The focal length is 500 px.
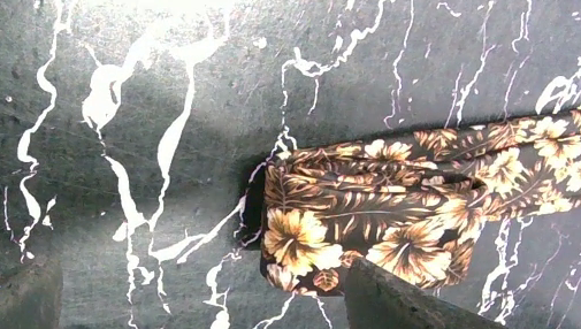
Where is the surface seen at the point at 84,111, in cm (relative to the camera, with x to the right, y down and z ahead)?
(-6.6, -1.7, 15.2)

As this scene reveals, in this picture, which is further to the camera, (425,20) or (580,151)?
(580,151)

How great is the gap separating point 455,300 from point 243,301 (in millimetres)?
136

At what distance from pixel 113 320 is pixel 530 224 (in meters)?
0.232

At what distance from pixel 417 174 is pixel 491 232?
108mm

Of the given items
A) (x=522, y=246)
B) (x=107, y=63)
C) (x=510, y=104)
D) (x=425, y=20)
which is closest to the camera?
(x=107, y=63)

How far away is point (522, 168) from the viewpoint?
0.257 meters

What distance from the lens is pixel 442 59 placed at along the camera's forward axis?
0.730ft

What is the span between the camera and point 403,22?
206 millimetres

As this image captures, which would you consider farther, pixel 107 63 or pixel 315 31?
pixel 315 31

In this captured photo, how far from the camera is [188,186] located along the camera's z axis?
0.180m

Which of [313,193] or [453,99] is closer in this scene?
[313,193]

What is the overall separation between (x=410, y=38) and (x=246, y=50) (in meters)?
0.071

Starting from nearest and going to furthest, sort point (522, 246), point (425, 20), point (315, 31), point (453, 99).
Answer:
point (315, 31)
point (425, 20)
point (453, 99)
point (522, 246)

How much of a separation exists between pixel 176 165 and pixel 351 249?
0.223ft

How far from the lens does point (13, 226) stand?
0.151 m

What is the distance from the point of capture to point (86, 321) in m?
0.175

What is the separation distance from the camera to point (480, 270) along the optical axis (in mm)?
289

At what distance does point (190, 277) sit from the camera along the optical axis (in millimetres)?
193

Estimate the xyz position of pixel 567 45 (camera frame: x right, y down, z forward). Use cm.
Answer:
(12.7, -5.5, 25.9)

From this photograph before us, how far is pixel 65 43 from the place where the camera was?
14.3cm

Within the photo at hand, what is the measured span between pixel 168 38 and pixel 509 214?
190 millimetres

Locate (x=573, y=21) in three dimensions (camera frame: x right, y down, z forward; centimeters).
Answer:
(12.7, -6.5, 25.6)
